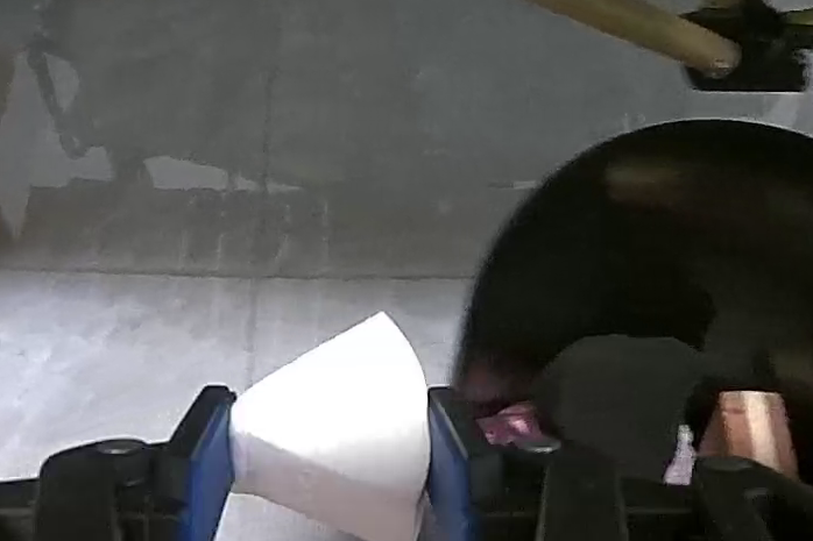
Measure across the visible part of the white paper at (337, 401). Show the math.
True span ≈ 3.6 cm
Edges: (315, 519), (351, 329)
Apparent span = √((351 - 315)² + (519 - 329)²) = 193 px
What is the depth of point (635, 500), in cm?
9.6
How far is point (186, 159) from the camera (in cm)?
63.4
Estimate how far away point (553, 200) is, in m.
0.30
